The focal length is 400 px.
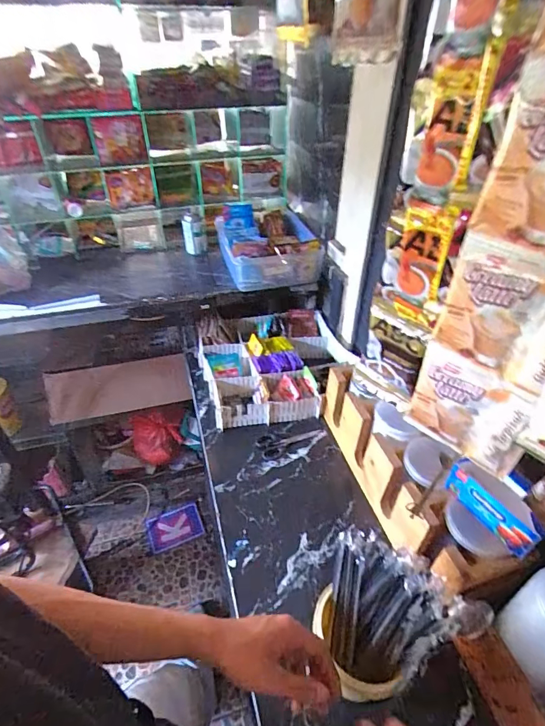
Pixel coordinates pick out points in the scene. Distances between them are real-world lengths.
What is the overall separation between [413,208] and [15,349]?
142.1cm

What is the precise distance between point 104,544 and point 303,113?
5.066 feet

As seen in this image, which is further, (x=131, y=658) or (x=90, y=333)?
(x=90, y=333)

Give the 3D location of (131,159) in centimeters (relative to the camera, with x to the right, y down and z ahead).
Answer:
(-38.8, -56.0, 110.2)

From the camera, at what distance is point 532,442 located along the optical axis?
0.31 meters

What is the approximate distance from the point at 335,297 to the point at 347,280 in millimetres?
83

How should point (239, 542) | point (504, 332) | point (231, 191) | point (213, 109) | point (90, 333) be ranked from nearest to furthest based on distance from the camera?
point (504, 332) < point (239, 542) < point (213, 109) < point (231, 191) < point (90, 333)

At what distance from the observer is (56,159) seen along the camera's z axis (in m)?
1.19

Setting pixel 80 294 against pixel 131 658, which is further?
pixel 80 294

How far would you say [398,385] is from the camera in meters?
0.52

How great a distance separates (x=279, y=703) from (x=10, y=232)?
4.116 ft

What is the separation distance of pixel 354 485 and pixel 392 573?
0.30m

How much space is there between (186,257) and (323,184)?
0.46 metres

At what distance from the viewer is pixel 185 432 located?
149.1cm

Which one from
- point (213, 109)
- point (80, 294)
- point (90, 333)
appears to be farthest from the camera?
point (90, 333)

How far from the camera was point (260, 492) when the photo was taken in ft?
2.62

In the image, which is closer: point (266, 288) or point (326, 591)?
point (326, 591)

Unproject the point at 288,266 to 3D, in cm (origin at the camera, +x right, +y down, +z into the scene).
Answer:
(4.2, -24.9, 103.5)

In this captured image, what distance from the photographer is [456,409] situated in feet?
1.27

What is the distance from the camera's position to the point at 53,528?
1.10m

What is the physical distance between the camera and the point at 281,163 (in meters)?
1.20

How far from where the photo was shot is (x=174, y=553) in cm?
138.6

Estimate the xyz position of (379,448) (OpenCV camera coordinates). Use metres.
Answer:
(0.196, 0.155, 0.731)
